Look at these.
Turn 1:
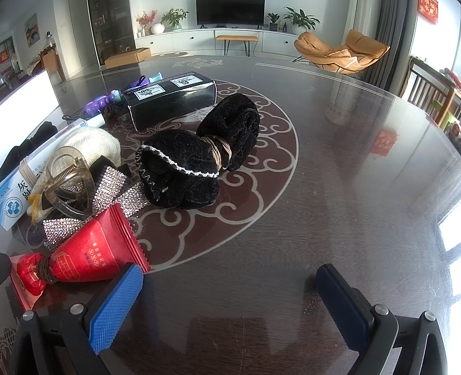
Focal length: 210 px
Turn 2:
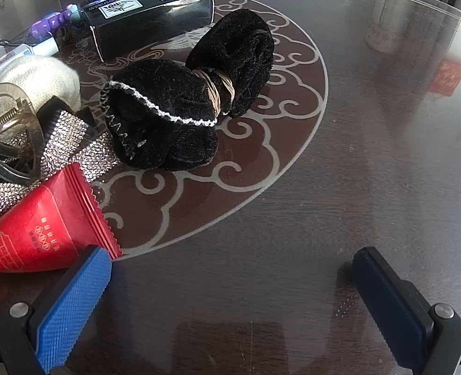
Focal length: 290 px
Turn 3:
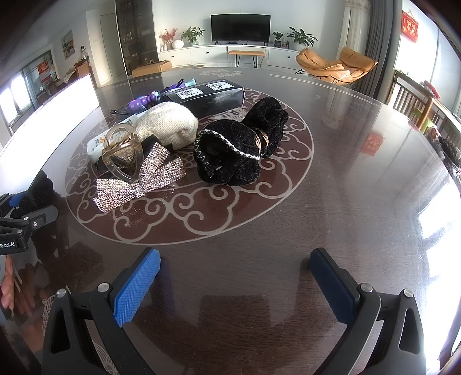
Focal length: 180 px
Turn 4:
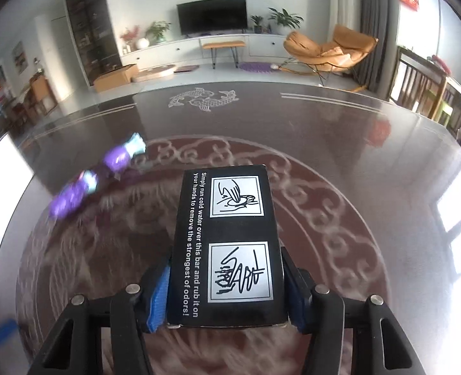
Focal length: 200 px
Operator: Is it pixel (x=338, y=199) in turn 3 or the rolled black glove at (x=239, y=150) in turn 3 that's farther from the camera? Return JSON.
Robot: {"answer": "pixel (x=338, y=199) in turn 3"}
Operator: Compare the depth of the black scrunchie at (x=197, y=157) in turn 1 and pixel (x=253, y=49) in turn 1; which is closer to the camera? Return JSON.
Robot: {"answer": "black scrunchie at (x=197, y=157) in turn 1"}
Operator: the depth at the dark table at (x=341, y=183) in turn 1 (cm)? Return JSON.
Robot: {"answer_cm": 16.6}
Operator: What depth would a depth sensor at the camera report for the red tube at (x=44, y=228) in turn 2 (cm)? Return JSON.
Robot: {"answer_cm": 9.9}
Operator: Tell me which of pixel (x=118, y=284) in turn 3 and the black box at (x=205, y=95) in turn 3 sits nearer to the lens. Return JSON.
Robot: {"answer": "pixel (x=118, y=284) in turn 3"}
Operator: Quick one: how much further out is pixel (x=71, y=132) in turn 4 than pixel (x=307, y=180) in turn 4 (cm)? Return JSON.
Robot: {"answer_cm": 11.8}
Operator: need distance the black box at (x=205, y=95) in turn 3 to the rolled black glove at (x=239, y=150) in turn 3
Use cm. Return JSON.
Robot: {"answer_cm": 13.7}
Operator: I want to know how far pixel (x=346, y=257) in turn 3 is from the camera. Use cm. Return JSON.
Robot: {"answer_cm": 11.4}
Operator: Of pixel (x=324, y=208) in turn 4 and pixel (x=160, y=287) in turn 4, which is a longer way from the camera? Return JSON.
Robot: {"answer": "pixel (x=324, y=208) in turn 4"}
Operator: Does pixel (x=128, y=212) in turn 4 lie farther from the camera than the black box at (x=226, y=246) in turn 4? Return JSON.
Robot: {"answer": true}
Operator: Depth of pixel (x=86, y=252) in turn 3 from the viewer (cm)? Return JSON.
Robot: {"answer_cm": 11.4}
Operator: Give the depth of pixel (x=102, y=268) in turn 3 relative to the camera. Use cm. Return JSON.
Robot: {"answer_cm": 10.8}
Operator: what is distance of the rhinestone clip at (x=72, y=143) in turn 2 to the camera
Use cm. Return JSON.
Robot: {"answer_cm": 12.3}
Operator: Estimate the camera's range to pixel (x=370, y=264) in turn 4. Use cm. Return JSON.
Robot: {"answer_cm": 11.2}
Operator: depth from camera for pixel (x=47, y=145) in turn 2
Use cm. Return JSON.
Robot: {"answer_cm": 11.5}
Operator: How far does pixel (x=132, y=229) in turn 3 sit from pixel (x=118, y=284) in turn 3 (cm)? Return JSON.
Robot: {"answer_cm": 7.2}
